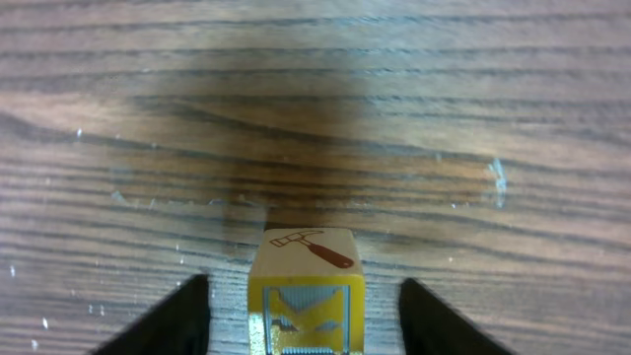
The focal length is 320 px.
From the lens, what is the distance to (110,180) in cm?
10.6

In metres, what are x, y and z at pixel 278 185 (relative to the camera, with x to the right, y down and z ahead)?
(-0.011, 0.003, 0.107)

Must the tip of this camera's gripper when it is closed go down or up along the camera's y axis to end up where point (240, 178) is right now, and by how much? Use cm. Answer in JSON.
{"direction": "up", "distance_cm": 3.4}

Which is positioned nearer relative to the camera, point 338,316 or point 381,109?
point 338,316

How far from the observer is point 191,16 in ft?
0.311

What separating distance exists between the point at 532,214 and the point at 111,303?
0.153 m

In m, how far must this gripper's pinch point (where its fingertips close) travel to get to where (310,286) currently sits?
0.018

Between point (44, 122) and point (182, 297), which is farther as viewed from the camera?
point (44, 122)

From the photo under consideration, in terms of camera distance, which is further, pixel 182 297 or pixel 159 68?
pixel 159 68

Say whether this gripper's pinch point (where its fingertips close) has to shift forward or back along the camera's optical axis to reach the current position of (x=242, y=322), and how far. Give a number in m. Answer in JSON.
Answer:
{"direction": "forward", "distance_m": 0.024}

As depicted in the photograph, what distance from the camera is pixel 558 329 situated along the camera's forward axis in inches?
4.67

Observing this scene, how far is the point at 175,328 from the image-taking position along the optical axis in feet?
0.228

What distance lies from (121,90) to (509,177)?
0.128 meters

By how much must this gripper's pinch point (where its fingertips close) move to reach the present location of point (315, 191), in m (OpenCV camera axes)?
(0.001, -0.030, 0.012)

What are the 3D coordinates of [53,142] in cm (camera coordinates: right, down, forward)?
(-8.4, -1.1, 10.3)

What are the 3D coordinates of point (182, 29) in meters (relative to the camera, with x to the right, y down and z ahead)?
(-0.039, -0.044, 0.096)

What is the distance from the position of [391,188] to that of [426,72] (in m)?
0.038

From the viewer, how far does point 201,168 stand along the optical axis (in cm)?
10.5

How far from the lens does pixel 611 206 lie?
108 millimetres

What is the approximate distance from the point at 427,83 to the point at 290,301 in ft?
0.247

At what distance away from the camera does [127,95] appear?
0.328ft

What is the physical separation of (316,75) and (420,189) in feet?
0.165

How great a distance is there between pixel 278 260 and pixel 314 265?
0.40 inches

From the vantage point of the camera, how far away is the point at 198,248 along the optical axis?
0.111 m

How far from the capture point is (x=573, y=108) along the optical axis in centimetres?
10.1
